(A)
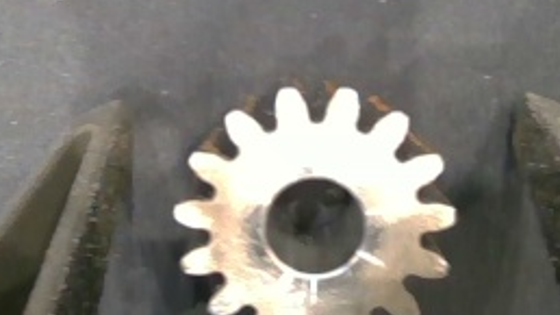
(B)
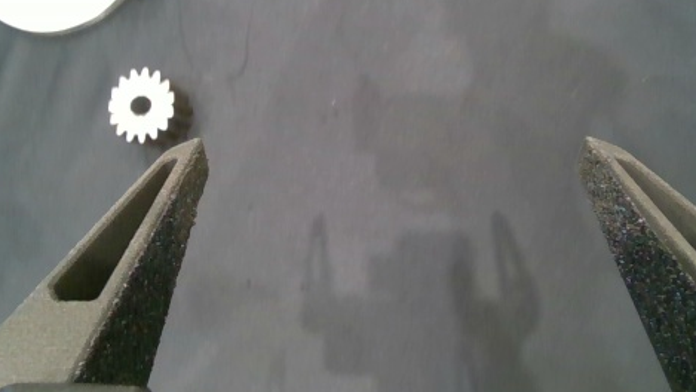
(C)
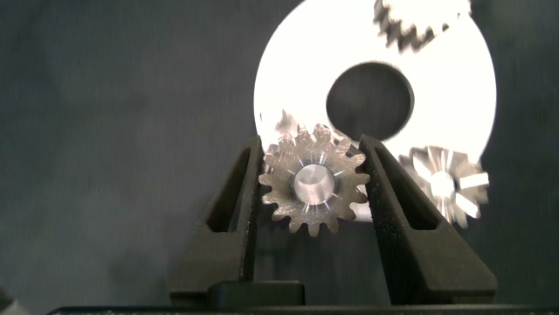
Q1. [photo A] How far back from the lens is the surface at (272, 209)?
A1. 10.7 cm.

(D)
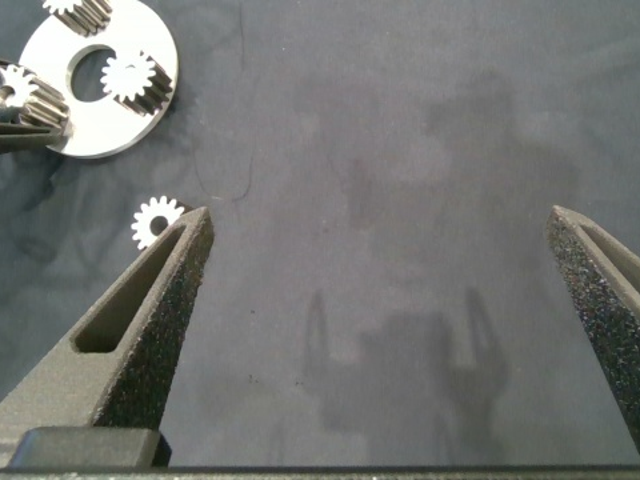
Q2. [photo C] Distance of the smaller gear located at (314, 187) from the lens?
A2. 10.3 cm.

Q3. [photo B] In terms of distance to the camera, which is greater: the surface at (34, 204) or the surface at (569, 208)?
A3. The surface at (34, 204).

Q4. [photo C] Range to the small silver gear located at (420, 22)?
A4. 13.8 cm.

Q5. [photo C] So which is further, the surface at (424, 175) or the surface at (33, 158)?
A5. The surface at (33, 158).

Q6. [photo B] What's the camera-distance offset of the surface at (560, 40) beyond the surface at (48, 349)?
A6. 20.6 cm.

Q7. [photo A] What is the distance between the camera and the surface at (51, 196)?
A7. 9.8 cm.

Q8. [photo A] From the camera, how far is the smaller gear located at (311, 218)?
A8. 11.5 cm.

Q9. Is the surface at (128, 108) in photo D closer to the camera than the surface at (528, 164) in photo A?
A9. Nope.

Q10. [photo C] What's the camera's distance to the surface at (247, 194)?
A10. 9.0 cm.

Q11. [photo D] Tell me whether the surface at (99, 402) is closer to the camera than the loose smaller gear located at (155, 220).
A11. Yep.

